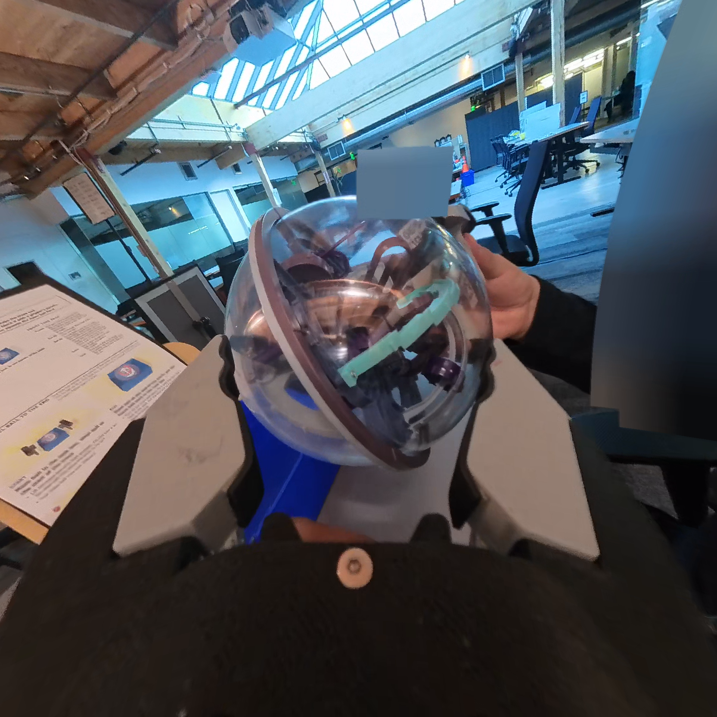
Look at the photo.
Give me the depth of the maze ball located at (356, 337). Report lengths in cm. Round it. Leave out the unit.
12

Give me the depth of point (252, 291). Report lengths in cm. Round it. Leave out the unit.
12

Give me the depth of point (586, 272). Report lengths in cm. Round it. Leave out the unit.
231

